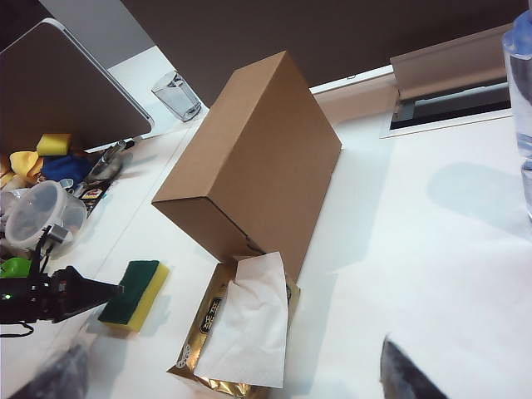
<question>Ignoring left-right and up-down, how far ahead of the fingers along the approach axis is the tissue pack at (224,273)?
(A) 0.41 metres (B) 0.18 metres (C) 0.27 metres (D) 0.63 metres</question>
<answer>(C)</answer>
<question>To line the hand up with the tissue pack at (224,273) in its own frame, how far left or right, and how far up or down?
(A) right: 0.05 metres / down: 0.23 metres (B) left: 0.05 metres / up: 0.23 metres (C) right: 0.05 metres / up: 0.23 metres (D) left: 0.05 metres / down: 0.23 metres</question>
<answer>(D)</answer>
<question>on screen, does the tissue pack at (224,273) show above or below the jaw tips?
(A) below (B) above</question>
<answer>(B)</answer>
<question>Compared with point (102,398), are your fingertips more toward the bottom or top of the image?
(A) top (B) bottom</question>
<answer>(A)</answer>
